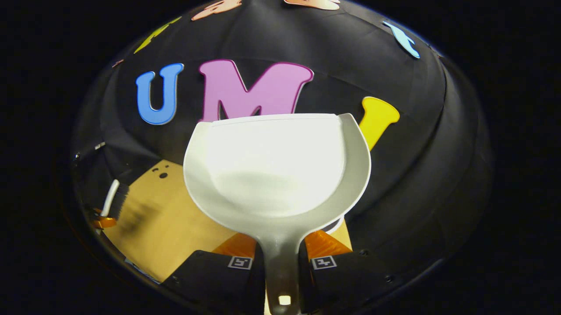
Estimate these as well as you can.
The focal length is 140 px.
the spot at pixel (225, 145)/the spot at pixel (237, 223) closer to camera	The spot at pixel (237, 223)
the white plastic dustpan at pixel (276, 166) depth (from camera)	15.9 centimeters
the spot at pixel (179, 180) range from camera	53.5 centimeters
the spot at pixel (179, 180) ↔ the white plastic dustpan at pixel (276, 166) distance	61.9 centimeters
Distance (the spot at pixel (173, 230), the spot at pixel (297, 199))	49.8 centimeters
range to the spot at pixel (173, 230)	32.3 centimeters
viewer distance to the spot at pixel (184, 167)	12.5 centimeters
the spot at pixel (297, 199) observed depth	14.4 centimeters
